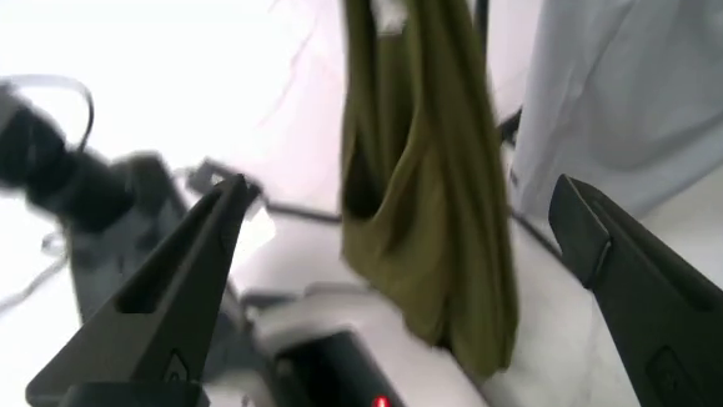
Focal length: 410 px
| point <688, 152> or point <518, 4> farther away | point <518, 4> |
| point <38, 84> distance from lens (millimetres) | 1581 |
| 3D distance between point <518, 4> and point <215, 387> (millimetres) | 1396 |
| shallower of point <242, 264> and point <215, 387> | point <215, 387> |
